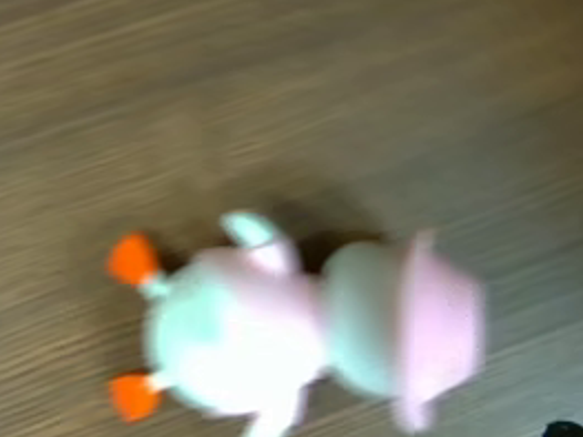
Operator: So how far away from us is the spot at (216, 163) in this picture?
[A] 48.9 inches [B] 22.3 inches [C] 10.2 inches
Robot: [C]
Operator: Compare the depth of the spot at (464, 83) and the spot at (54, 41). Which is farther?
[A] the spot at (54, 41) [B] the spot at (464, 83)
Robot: [B]
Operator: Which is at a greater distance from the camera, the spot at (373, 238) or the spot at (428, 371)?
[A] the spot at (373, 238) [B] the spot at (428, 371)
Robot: [A]
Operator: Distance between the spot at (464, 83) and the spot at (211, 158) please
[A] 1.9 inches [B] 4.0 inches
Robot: [B]
